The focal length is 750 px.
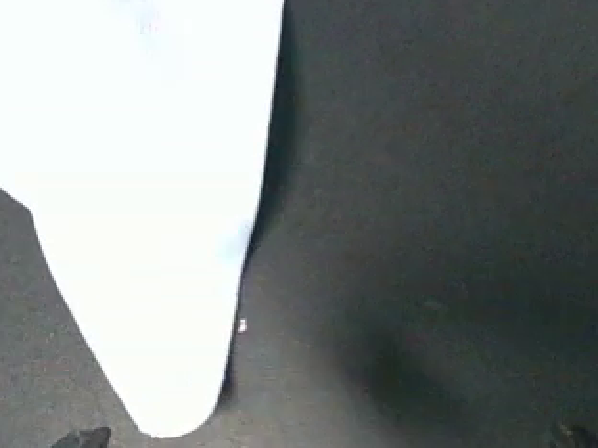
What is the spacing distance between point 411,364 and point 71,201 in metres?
0.072

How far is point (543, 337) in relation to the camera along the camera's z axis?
0.127 metres

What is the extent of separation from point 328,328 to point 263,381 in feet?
0.053

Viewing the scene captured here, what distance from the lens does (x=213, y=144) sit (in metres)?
0.139

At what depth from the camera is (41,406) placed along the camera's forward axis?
0.153 meters

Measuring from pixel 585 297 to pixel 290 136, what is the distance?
59 millimetres

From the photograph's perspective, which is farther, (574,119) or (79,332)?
(79,332)

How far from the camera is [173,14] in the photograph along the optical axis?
0.467 ft

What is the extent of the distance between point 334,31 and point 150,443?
0.086 m

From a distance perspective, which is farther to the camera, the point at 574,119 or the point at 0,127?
the point at 0,127

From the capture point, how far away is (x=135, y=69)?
0.470 ft

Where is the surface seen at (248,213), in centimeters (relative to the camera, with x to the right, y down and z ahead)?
(-0.9, -0.2, 13.9)

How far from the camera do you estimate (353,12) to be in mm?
138

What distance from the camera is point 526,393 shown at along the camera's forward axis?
128mm

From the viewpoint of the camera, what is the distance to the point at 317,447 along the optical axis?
138 mm

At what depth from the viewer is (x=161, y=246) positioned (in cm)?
14.2

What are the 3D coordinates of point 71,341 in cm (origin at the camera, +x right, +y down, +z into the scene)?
(-4.6, 2.4, 15.2)

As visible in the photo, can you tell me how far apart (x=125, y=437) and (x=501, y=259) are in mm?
80

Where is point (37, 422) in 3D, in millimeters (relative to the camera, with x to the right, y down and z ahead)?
(-53, 40, 153)

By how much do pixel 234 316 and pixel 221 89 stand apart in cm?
4.3
